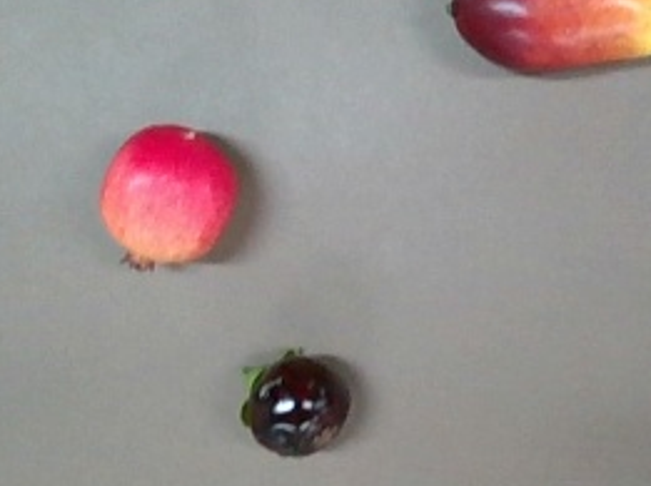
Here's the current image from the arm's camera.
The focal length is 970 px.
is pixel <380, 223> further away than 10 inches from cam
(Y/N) Y
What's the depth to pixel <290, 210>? The distance between the camera and pixel <290, 210> comes out to 23.8 inches.
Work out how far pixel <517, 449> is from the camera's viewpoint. Pixel <517, 449> is at a depth of 23.0 inches.
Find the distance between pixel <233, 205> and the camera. Pixel <233, 205> lies at roughly 23.1 inches from the camera.
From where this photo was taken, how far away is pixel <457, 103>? The camera is separated from pixel <457, 103> by 22.7 inches.
